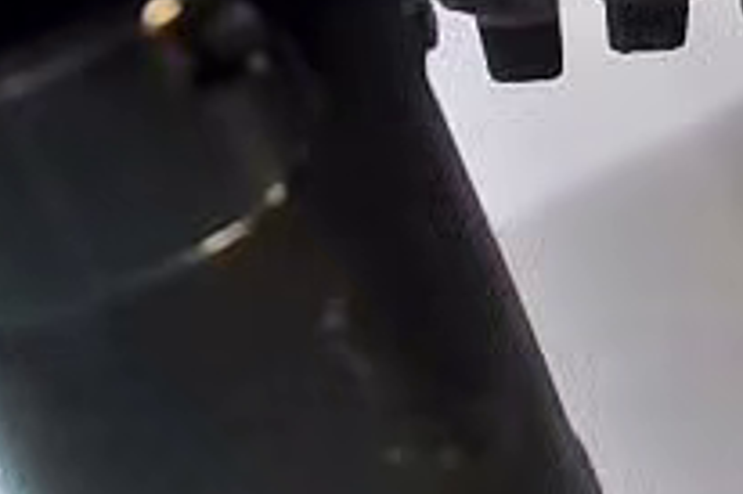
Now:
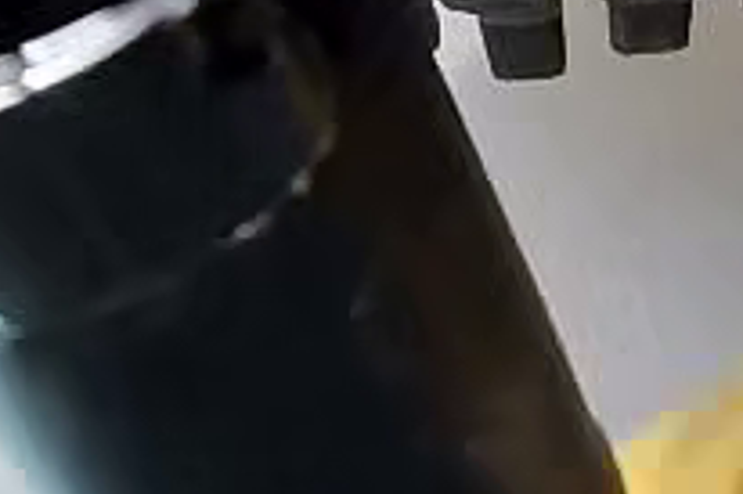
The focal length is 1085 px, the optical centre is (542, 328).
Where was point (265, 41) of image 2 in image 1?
on the gripper
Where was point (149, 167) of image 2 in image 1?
on the gripper
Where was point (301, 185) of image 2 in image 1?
on the gripper
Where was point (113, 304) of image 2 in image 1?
on the gripper
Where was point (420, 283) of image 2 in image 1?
on the gripper
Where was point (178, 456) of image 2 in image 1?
on the gripper
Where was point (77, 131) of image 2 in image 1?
on the gripper
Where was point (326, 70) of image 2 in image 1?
on the gripper
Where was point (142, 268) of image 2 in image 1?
on the gripper
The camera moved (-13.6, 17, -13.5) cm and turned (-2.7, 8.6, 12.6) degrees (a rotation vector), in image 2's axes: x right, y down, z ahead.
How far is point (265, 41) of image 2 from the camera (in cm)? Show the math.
Same point in image 1: it moves with the camera, so can't triangulate
Depth by eye ~ 6.2 cm
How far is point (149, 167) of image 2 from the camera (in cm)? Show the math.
Same point in image 1: it moves with the camera, so can't triangulate
Depth by eye ~ 6.3 cm
